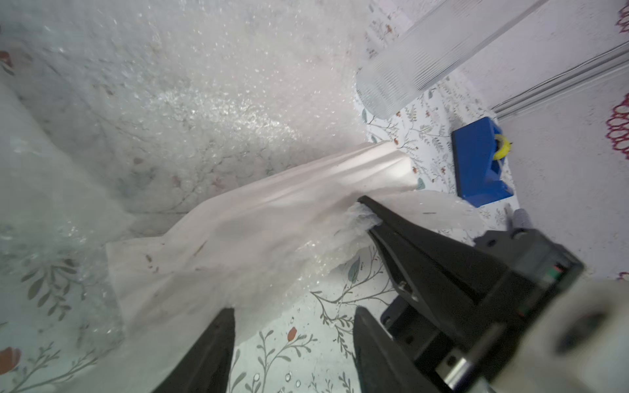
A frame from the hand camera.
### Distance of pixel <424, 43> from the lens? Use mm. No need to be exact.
276

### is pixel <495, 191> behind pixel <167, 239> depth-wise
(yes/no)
Yes.

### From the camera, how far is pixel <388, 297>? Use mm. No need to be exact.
256

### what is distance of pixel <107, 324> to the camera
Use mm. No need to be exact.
139

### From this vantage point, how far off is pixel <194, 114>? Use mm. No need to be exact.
199

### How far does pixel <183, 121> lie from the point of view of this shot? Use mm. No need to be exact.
193

